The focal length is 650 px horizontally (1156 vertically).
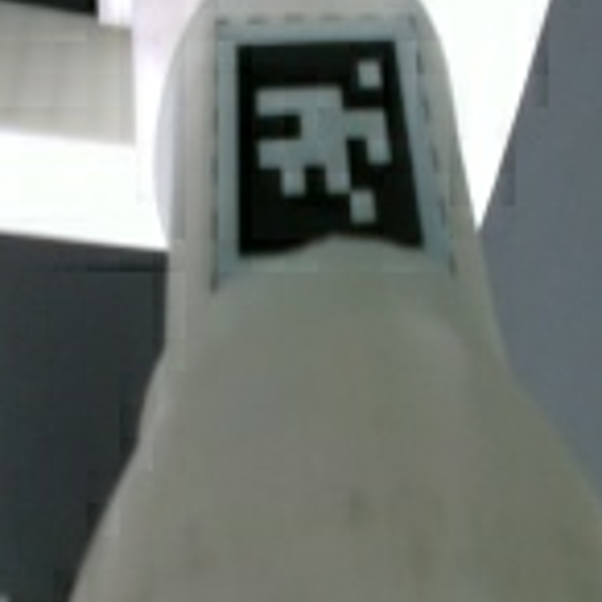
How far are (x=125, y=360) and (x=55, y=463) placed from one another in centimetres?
5.0

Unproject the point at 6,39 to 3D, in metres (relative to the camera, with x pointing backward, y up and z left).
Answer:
(-0.174, 0.039, 0.079)

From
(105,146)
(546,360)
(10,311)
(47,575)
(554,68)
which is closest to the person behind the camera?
(105,146)

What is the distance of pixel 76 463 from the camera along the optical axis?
273 mm

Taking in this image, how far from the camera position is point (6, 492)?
277 millimetres

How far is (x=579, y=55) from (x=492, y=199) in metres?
0.038

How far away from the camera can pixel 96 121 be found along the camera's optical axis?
16.7 centimetres

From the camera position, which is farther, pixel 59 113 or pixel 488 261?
pixel 488 261

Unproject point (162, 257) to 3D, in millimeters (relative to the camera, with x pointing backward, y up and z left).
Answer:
(-227, 9, 48)

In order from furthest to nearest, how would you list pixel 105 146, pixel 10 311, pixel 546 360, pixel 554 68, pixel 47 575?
pixel 47 575 > pixel 546 360 > pixel 10 311 > pixel 554 68 > pixel 105 146

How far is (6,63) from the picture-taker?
0.170 meters

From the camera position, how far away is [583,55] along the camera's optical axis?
8.03 inches

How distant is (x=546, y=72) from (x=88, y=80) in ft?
0.451

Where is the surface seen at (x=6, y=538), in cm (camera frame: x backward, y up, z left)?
(-29.1, -6.0, 13.2)

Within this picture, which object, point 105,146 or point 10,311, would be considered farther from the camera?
point 10,311

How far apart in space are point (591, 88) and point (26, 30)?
0.559 feet

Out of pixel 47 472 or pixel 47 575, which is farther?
pixel 47 575

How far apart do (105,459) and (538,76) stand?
187 mm

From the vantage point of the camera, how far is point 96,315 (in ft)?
0.776

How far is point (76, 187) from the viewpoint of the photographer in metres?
0.169

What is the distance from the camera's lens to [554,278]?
247mm

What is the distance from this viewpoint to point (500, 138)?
175mm
